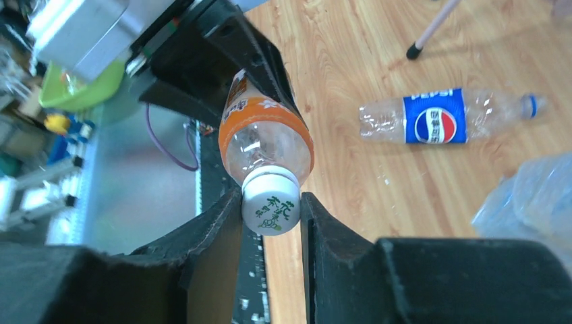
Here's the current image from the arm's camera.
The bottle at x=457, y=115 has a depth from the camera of fifteen inches.
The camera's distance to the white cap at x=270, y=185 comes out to five inches.
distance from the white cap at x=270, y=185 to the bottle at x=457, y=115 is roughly fourteen inches
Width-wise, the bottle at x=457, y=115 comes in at three inches.
